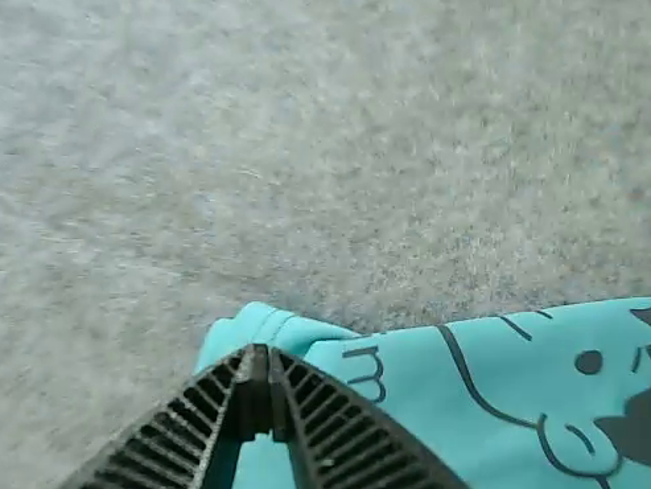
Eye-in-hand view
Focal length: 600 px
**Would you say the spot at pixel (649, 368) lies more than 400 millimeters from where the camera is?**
No

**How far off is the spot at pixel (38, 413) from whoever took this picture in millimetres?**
220 millimeters

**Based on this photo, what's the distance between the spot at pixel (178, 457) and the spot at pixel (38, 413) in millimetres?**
155 millimeters

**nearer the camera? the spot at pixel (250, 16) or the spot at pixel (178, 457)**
The spot at pixel (178, 457)

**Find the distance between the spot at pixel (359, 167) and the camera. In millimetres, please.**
250 millimeters

